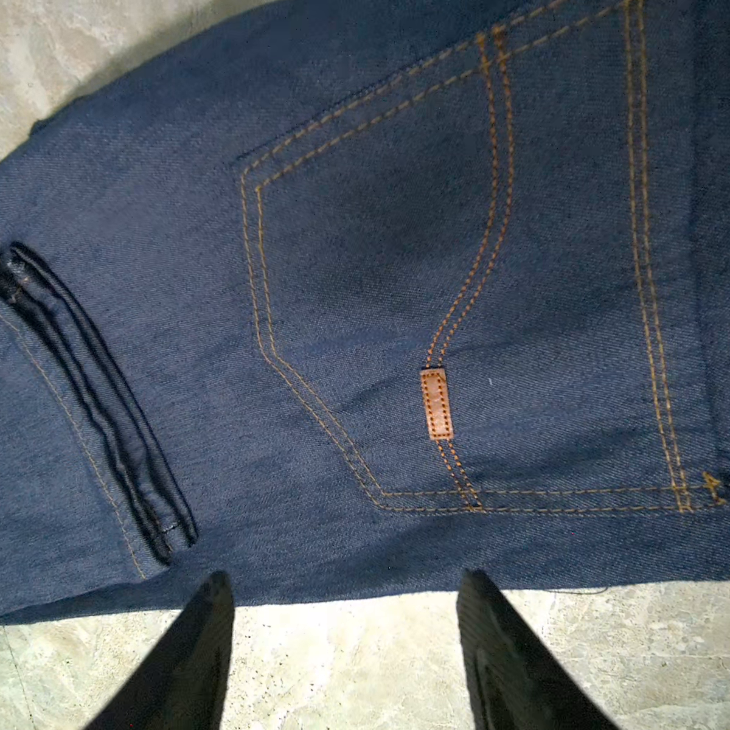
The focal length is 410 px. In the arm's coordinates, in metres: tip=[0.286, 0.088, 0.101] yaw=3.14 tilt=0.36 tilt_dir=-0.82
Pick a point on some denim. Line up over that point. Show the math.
Denim: pixel (586, 204)
Where the gripper would land: (388, 446)
Offset right in the picture ≈ 0.061 m
Offset up in the picture ≈ 0.089 m
Picture right, in the arm's axes = (cos(yaw), sin(yaw)) = (cos(3.14), sin(3.14)) = (-1.000, 0.002)
Picture up, in the arm's axes = (-sin(yaw), cos(yaw)) = (-0.002, -1.000)
Move = offset right × picture right + offset up × picture up = 0.061 × (-1.000, 0.002) + 0.089 × (-0.002, -1.000) = (-0.061, -0.089) m
New position = tip + move = (0.286, 0.088) + (-0.061, -0.089) = (0.225, -0.001) m
Length of the move = √((-0.061)² + (-0.089)²) = 0.108 m
Lined up already (within 0.02 m)? 0.108 ≥ 0.02, so no
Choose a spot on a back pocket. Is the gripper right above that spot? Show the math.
Back pocket: pixel (468, 216)
Where the gripper would land: (388, 446)
Offset right in the picture ≈ 0.027 m
Offset up in the picture ≈ 0.086 m
Picture right, in the arm's axes = (cos(yaw), sin(yaw)) = (cos(3.14), sin(3.14)) = (-1.000, 0.002)
Picture up, in the arm's axes = (-sin(yaw), cos(yaw)) = (-0.002, -1.000)
Move = offset right × picture right + offset up × picture up = 0.027 × (-1.000, 0.002) + 0.086 × (-0.002, -1.000) = (-0.027, -0.086) m
New position = tip + move = (0.286, 0.088) + (-0.027, -0.086) = (0.259, 0.002) m
Length of the move = √((-0.027)² + (-0.086)²) = 0.090 m
Lined up (within 0.02 m)? 0.090 ≥ 0.02, so no
